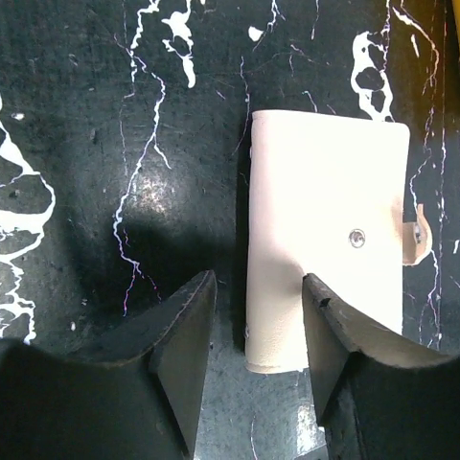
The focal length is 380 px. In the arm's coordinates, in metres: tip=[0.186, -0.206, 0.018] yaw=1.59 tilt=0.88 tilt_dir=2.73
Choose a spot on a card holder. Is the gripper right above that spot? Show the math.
Card holder: at (327, 221)
Where the gripper would land: (256, 281)
Error right in the image ≈ 0.028 m
Error up in the image ≈ 0.024 m
Image right, in the arm's axes = (cos(yaw), sin(yaw)) = (cos(1.59), sin(1.59)) = (-0.019, 1.000)
Image up, in the arm's axes = (-sin(yaw), cos(yaw)) = (-1.000, -0.019)
Move = error right * image right + error up * image up = 0.028 * (-0.019, 1.000) + 0.024 * (-1.000, -0.019) = (-0.025, 0.028) m
Goal = tip + move = (0.186, -0.206) + (-0.025, 0.028) = (0.161, -0.178) m
Length of the move = sqrt((-0.025)^2 + 0.028^2) = 0.038 m
Lined up (within 0.02 m)? 0.038 >= 0.02, so no
